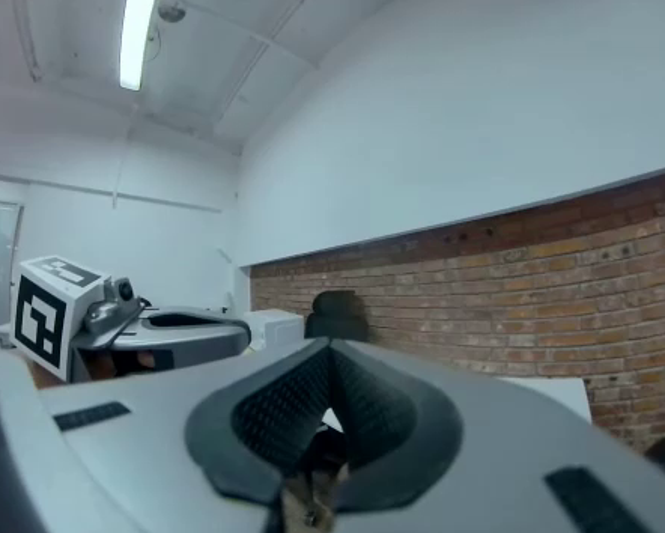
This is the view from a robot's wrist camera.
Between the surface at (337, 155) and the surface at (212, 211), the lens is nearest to the surface at (337, 155).
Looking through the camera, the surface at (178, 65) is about 1.35 m away.
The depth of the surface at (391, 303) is 1.21 m.
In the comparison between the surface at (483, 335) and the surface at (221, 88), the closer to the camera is the surface at (483, 335).
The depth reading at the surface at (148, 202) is 1.97 m.
